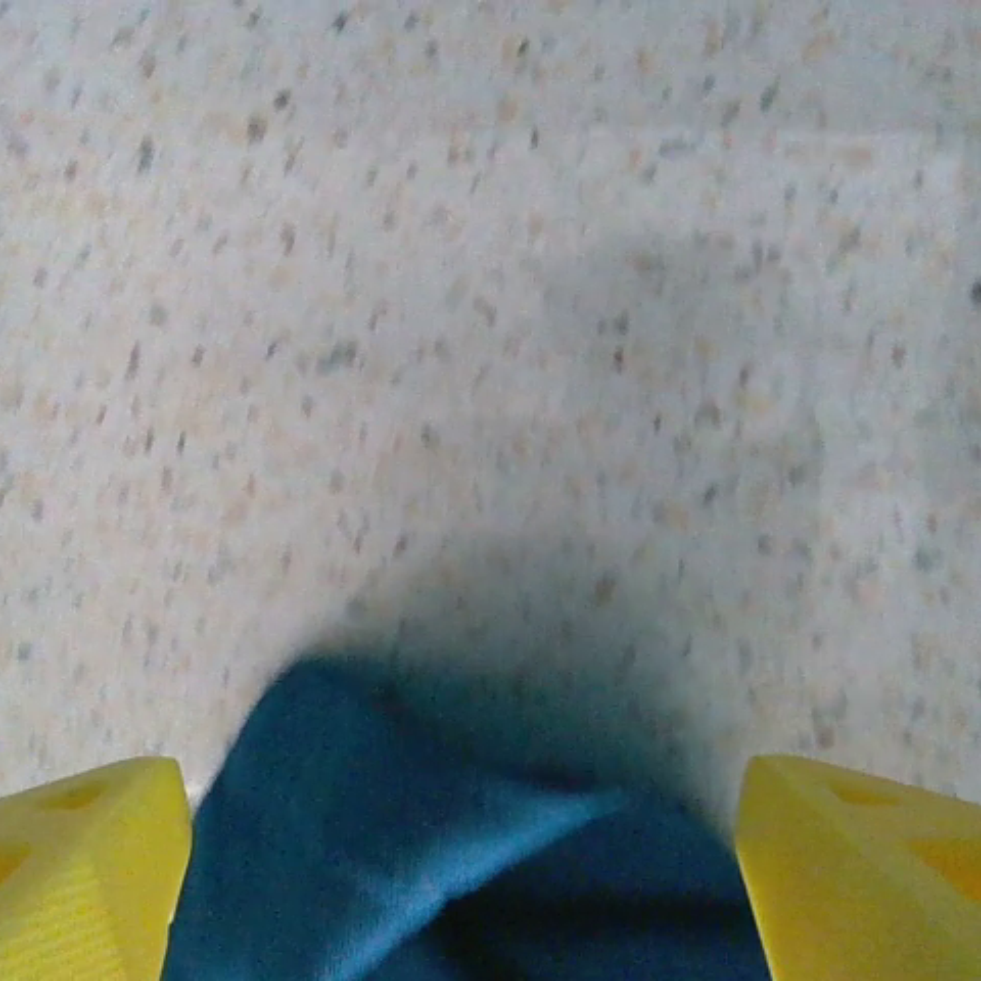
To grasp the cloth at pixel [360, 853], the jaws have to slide left.
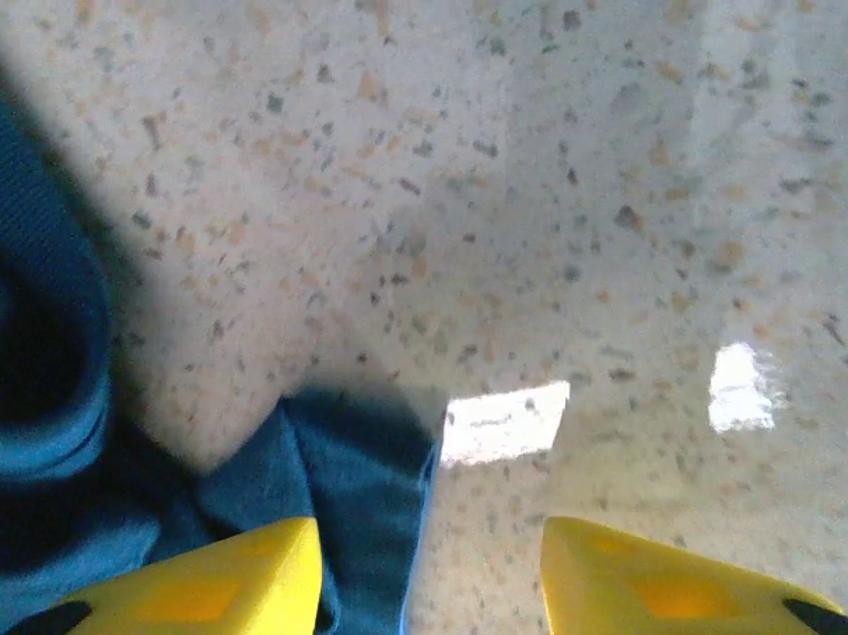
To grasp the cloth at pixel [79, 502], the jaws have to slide left.
